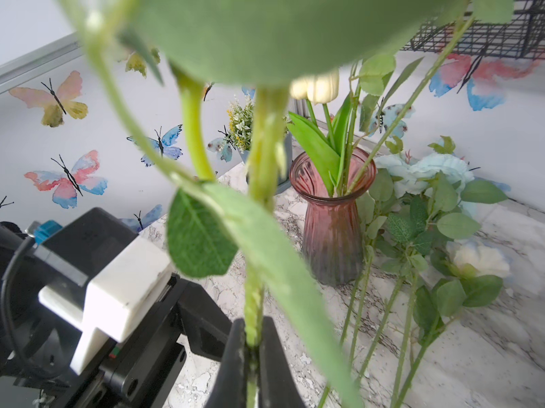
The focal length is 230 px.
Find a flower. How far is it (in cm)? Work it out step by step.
Location: (486, 259)
Endpoints: (474, 272), (482, 243)
Apparent size = √((482 - 474)² + (272 - 243)²) = 30 px
True size ≈ 4.0 cm
Depth = focal length · true size / apparent size = 230 · 4.0 / 30 = 30.7 cm
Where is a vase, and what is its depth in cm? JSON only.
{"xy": [332, 242], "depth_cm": 32.4}
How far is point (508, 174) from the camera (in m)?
0.411
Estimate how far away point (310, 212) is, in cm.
31.9
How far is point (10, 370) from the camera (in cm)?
13.6
